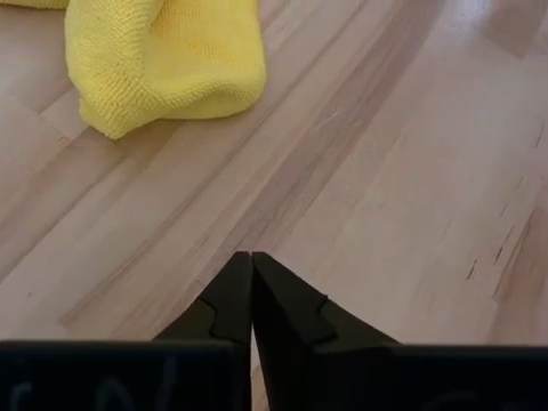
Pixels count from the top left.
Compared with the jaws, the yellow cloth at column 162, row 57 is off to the left.
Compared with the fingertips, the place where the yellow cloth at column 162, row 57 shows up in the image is higher.
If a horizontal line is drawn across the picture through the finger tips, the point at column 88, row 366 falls below it.
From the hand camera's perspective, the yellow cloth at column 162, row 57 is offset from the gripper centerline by 0.06 m up.
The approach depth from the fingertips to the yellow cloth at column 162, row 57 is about 0.10 m.
